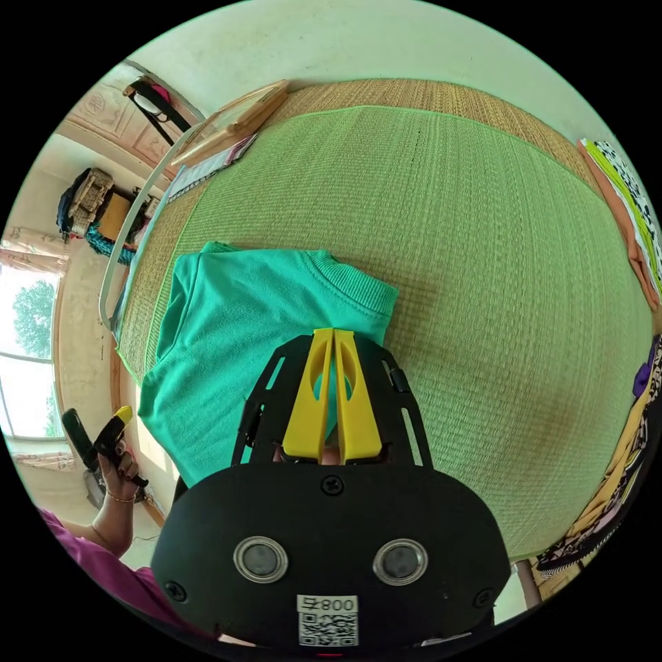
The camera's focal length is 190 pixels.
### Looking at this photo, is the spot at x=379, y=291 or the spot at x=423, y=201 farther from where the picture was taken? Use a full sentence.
In terms of distance to the camera, between the spot at x=379, y=291 and the spot at x=423, y=201 the larger belongs to the spot at x=423, y=201.

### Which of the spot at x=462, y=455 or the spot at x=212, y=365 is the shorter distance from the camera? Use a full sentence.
Looking at the spot at x=462, y=455 and the spot at x=212, y=365, the camera sits closer to the spot at x=462, y=455.

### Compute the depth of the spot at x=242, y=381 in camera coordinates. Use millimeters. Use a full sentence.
From the viewpoint of this photo, the spot at x=242, y=381 is 210 millimetres away.

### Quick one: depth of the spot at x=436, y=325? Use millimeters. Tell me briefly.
The spot at x=436, y=325 is at a depth of 183 millimetres.

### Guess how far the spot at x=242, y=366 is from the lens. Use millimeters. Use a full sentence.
The spot at x=242, y=366 lies at roughly 212 millimetres from the camera.

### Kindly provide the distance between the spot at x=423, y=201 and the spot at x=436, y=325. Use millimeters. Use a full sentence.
Between the spot at x=423, y=201 and the spot at x=436, y=325, the distance is 160 millimetres.

